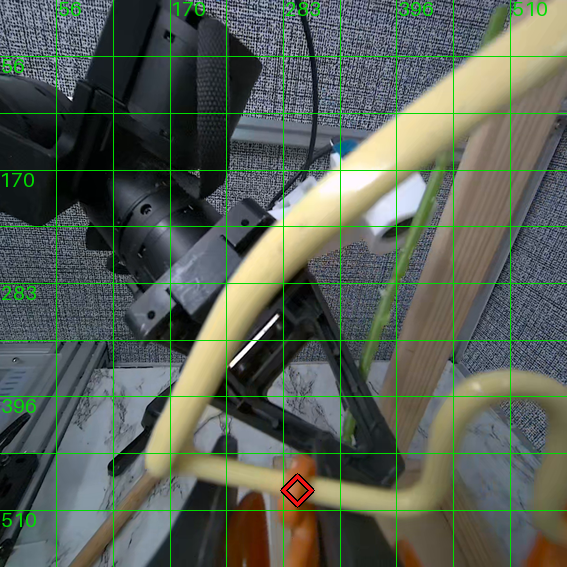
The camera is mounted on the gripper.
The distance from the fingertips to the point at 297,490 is 2.8 cm.
